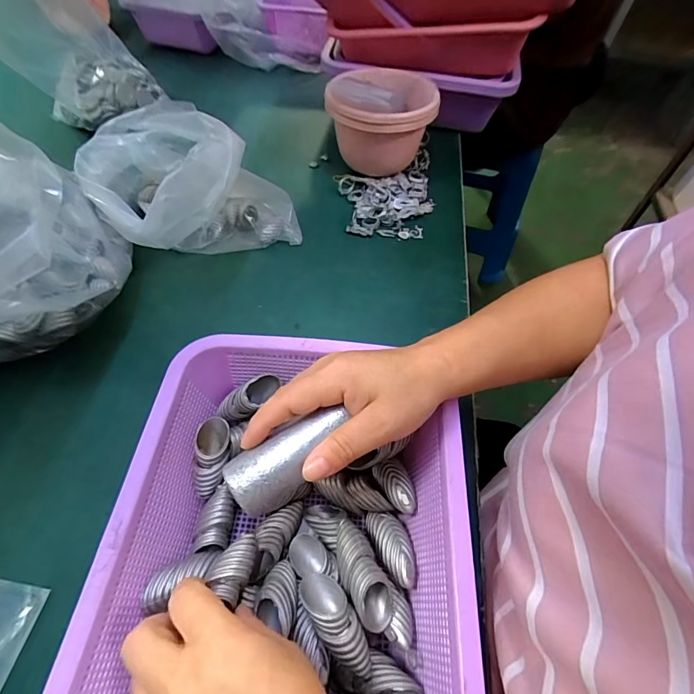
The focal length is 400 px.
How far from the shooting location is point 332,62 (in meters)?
0.56

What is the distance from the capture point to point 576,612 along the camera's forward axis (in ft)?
0.61

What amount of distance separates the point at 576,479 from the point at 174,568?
0.26 meters

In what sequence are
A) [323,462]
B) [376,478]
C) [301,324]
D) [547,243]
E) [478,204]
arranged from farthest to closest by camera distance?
1. [547,243]
2. [478,204]
3. [301,324]
4. [376,478]
5. [323,462]

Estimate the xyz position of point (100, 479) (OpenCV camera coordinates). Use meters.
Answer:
(-0.210, 0.114, 0.341)

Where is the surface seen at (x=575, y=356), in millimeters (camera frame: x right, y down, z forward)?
(172, 7, 302)

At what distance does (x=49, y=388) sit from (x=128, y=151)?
25.6cm

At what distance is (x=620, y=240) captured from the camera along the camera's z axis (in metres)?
0.30

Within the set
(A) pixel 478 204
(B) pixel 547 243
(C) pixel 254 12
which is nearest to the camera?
(C) pixel 254 12

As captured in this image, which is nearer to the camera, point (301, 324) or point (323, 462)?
point (323, 462)

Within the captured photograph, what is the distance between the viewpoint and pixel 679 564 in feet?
0.46

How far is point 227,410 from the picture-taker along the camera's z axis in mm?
336

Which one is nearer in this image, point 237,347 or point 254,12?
point 237,347

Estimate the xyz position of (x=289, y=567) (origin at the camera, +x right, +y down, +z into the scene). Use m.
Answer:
(-0.041, 0.158, 0.285)

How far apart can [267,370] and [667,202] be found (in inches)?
59.74

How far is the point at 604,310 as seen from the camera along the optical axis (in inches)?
11.48

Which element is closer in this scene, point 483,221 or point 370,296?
point 370,296

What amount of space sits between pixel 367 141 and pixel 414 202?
0.322 feet

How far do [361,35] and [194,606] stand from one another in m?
0.63

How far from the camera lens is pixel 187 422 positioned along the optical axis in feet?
1.05

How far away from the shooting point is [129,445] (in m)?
0.36

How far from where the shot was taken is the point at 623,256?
28.5cm

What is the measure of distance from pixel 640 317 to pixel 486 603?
0.752ft
